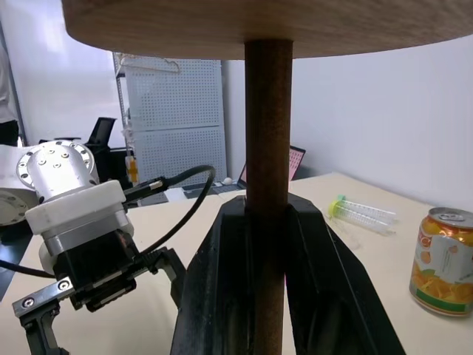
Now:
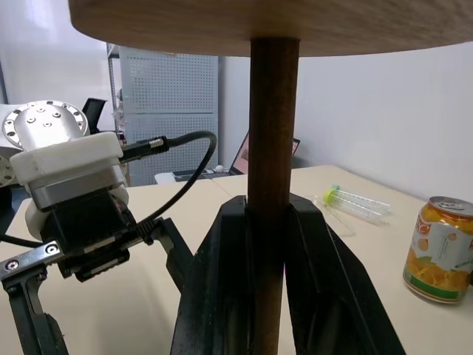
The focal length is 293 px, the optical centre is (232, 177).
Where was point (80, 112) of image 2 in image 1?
[86, 150]
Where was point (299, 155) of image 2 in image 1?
[305, 165]
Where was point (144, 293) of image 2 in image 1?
[152, 315]
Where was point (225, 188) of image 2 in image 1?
hidden
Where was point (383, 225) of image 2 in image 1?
[390, 234]
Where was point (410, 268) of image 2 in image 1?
[415, 281]
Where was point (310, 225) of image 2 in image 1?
on the gripper
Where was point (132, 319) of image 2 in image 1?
[141, 342]
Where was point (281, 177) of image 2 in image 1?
on the gripper
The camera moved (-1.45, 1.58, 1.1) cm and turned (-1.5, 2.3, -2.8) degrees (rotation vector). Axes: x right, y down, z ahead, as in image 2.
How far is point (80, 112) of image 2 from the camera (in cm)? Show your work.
Same point in image 1: (86, 150)
Lens distortion: small
Without the rotation = (86, 150) rotated by (1.5, -2.3, 2.8) degrees = (72, 134)
Disparity in y = 134 - 112 = 22 px
Pixels from centre = 134 - 177 = -43 px
Depth = (focal length * move down - pixels from centre * move ahead) / disparity = (293 * 1.58 - (-43) * 1.1) / 22 = (462.94 - (-47.3)) / 22 = 510.24 / 22 = 23.2 cm
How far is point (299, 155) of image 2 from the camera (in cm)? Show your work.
Same point in image 1: (305, 165)
Lens distortion: small
Without the rotation = (305, 165) rotated by (1.5, -2.3, 2.8) degrees = (293, 161)
Disparity in x = 293 - 299 = -6 px, too small to triangulate
Estimated depth: about 96.1 cm
